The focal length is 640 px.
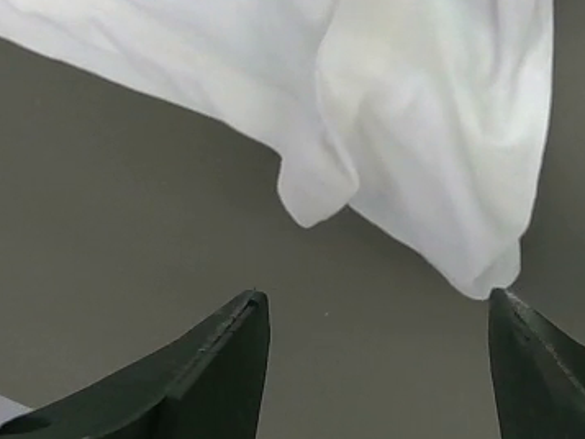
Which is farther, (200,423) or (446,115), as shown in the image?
(446,115)

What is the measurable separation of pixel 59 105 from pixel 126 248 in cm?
7.2

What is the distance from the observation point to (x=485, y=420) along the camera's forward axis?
0.937ft

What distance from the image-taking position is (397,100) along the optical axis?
0.197 m

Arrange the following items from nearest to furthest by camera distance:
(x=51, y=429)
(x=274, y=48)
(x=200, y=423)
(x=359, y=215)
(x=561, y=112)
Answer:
(x=51, y=429) < (x=200, y=423) < (x=561, y=112) < (x=274, y=48) < (x=359, y=215)

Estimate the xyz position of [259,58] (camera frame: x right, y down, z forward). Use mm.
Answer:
(-11, -56, 226)

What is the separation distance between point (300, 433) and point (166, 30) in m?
0.217

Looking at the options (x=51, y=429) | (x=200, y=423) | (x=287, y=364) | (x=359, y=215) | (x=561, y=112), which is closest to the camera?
(x=51, y=429)

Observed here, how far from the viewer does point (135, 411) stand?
82 mm

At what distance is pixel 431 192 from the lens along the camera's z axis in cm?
20.8

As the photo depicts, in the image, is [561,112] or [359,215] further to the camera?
[359,215]

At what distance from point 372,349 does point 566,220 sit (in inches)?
4.35

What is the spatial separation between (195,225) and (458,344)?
0.124 m

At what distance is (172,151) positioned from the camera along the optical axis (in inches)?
10.55

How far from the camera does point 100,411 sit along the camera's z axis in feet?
0.273

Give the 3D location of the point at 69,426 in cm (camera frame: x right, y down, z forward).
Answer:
(-2.5, 2.4, 7.6)

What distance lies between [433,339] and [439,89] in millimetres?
121

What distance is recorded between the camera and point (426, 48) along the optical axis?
189 mm

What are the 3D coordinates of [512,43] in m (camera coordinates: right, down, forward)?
(0.063, -0.051, 0.178)

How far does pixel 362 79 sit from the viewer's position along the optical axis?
0.199 meters

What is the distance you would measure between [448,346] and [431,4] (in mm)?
148

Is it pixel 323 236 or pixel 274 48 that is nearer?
pixel 274 48

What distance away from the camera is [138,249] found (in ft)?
1.013
